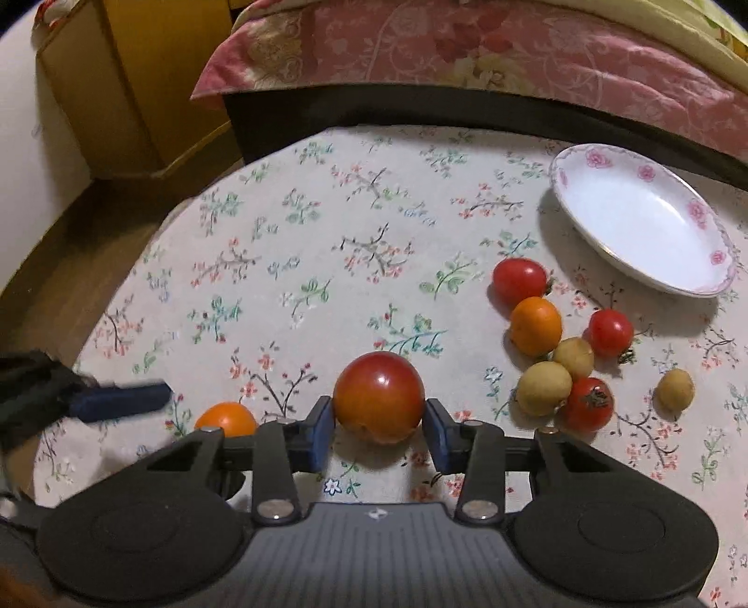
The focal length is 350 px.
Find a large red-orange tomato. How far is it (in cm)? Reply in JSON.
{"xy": [380, 396], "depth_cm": 12.9}
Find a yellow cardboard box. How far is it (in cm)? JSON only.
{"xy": [122, 94], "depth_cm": 45.9}
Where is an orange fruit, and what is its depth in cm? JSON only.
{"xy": [535, 326], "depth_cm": 17.2}
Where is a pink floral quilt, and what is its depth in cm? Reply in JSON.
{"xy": [468, 52], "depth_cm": 26.2}
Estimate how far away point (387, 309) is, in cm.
21.5
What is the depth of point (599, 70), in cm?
21.8
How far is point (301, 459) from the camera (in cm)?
9.6
